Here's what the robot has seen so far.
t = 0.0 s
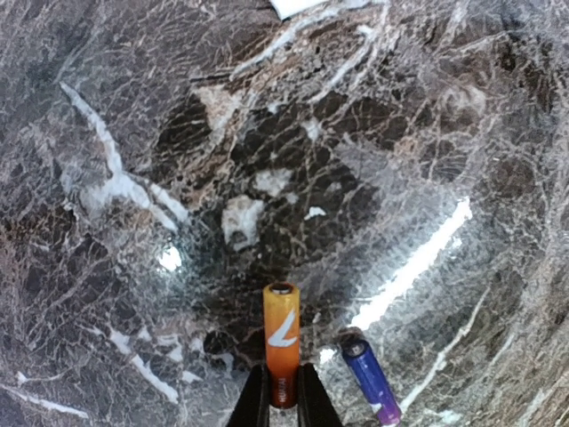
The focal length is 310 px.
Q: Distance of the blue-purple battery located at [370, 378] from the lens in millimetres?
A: 92 mm.
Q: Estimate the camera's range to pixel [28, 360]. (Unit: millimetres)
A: 100 mm.
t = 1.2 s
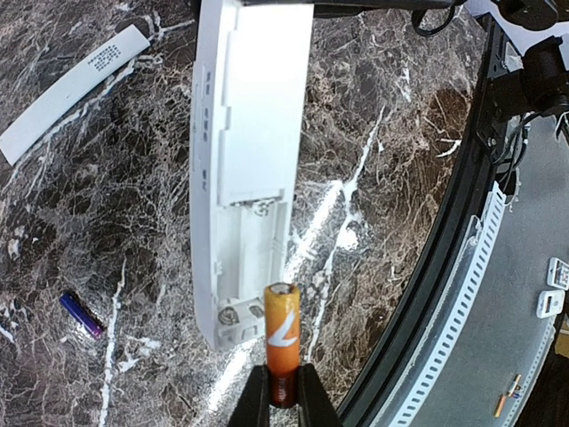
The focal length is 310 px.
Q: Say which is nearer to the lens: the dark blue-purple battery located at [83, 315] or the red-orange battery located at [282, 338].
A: The red-orange battery.
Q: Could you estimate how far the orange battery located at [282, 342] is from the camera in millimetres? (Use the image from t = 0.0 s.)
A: 81 mm.
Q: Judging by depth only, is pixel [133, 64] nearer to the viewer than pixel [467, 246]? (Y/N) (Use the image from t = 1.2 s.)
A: Y.
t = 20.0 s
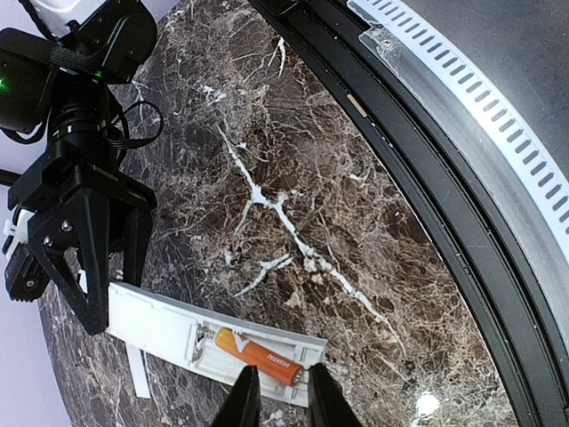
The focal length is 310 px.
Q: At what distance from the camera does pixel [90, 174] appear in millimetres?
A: 153 mm.
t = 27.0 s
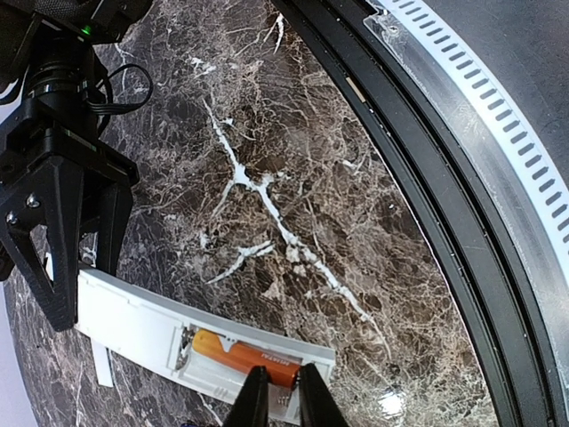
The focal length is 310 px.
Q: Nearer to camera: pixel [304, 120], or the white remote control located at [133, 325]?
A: The white remote control located at [133, 325].
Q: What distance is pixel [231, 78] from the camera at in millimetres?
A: 289 mm.
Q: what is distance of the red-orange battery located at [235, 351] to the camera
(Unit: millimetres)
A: 101 mm.
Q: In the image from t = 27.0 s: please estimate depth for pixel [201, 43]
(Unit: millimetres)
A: 316 mm.
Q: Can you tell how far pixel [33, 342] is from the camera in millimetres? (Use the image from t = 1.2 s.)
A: 178 mm.
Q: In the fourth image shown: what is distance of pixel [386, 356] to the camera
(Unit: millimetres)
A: 200 mm.
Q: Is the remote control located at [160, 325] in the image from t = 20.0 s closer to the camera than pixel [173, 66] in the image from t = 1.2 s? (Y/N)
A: Y.
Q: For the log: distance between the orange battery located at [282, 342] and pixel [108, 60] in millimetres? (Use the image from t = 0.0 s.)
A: 106 mm.
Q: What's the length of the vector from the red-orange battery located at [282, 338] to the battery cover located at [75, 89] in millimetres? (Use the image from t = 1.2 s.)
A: 236 mm.
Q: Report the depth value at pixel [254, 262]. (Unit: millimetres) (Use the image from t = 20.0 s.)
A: 282 mm.
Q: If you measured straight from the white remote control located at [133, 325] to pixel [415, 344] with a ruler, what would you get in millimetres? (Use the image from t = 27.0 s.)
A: 187 mm.
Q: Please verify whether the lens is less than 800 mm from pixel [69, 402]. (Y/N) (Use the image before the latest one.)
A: Y.
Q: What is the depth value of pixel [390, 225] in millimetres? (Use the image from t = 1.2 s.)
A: 284 mm.
